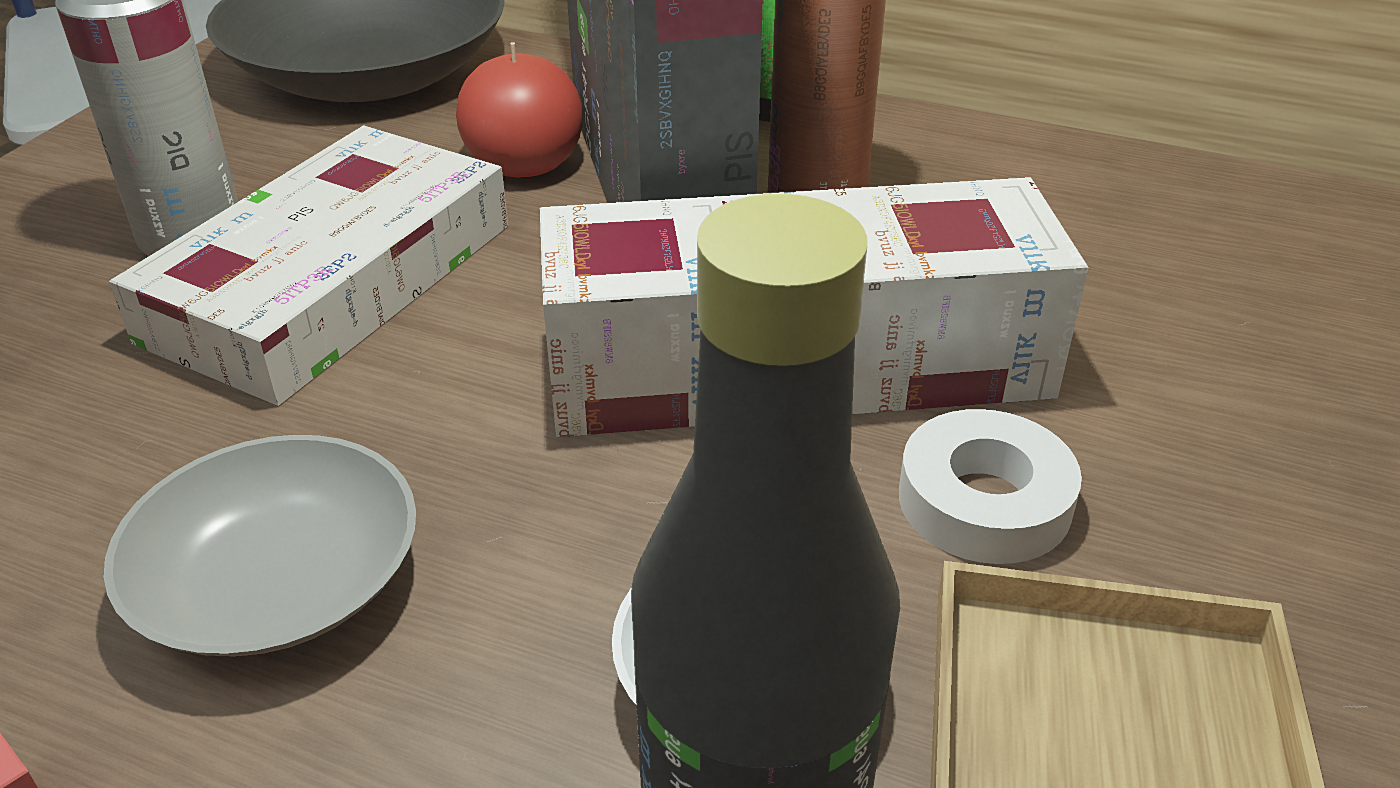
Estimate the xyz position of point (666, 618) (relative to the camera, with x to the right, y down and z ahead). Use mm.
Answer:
(-7, 47, 261)

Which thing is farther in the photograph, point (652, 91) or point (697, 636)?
point (652, 91)

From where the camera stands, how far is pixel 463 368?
0.564m

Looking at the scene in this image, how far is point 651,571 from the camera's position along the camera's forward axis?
10.51 inches

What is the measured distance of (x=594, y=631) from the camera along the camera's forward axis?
1.466 feet

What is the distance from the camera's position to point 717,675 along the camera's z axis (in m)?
0.256

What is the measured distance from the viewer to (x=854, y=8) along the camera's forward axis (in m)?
0.578

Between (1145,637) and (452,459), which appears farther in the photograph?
(452,459)

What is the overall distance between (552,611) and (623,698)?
0.047 meters

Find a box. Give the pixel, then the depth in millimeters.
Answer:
(311, 261), 566 millimeters

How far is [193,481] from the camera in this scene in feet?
1.573

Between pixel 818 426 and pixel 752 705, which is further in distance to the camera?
pixel 752 705

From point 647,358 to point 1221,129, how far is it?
0.484 metres

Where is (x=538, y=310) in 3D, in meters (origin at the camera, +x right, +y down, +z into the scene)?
(-0.077, -0.040, 0.599)

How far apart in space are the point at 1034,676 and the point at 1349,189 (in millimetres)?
411

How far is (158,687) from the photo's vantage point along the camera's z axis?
0.428 m

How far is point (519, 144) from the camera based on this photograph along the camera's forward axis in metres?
0.659

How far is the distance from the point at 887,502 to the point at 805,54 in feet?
0.748
